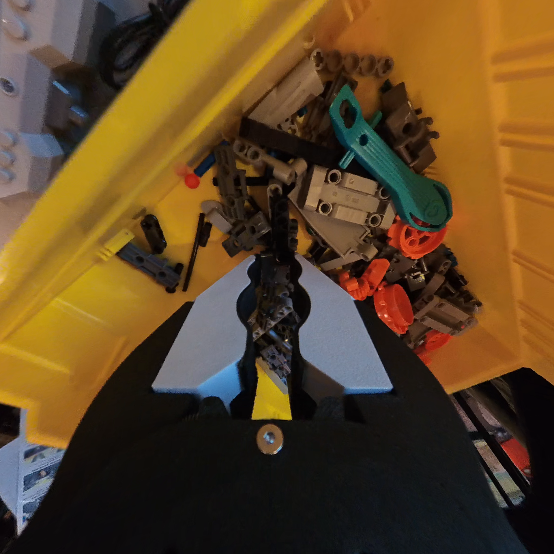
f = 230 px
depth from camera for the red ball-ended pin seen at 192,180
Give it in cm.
The depth is 12.7 centimeters.
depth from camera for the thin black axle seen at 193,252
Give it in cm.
The depth is 15.3 centimeters.
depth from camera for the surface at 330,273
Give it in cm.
The depth is 17.6 centimeters.
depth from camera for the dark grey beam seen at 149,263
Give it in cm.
The depth is 15.3 centimeters.
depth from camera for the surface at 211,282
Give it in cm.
The depth is 17.4 centimeters.
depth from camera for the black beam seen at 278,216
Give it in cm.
The depth is 12.4 centimeters.
